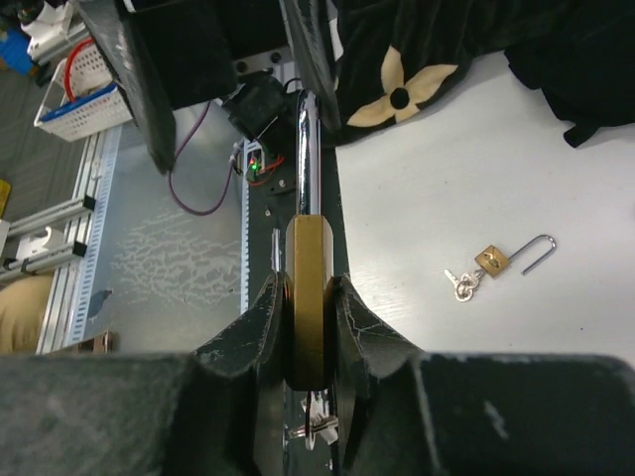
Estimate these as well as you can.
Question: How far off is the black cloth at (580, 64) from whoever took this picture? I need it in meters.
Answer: 0.409 meters

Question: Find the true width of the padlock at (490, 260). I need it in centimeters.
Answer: 2.9 centimeters

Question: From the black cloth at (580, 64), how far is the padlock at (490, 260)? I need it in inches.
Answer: 9.0 inches

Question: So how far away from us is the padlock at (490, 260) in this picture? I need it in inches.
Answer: 17.5 inches

